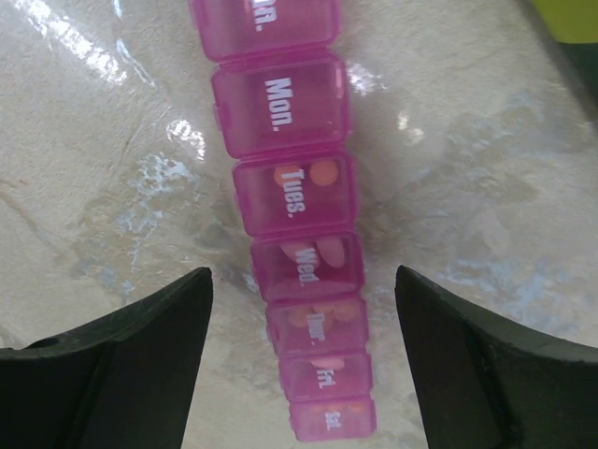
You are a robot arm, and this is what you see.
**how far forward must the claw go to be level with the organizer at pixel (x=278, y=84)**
0.7 inches

